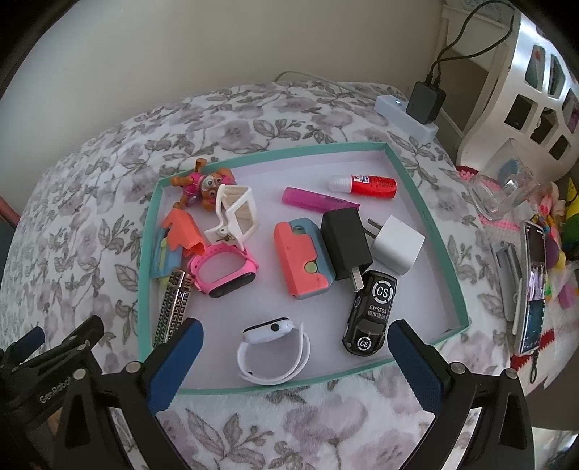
closer one? point (242,391) / point (375,274)
Reply in plain English. Pretty sure it's point (242,391).
For this image, determine the depth of point (283,355). A rough figure will do. Reply in plain English. Around 17 cm.
Roughly how much farther back than point (114,226) is point (152,93)? A rough figure will do. Reply in plain English. The gap is 12 cm.
Give an estimate of the distance between point (114,226) and point (242,391). A rough figure will do. Reply in plain English. About 28 cm.
Give the 3D distance separating point (375,274) and point (152,93). A rough figure will do. Reply in plain English. Best guess: 63 cm.
